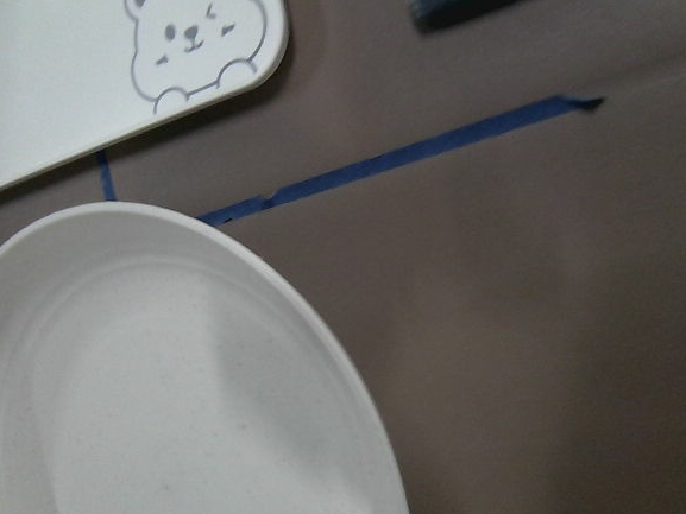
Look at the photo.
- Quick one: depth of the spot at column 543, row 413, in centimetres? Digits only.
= 26.2
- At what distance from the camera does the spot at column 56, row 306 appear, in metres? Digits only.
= 0.204
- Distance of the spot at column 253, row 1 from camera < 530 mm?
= Yes.
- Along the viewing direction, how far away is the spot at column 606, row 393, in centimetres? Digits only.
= 25.0
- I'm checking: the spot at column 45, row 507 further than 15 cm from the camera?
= Yes.
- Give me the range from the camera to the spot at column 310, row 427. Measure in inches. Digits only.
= 6.8
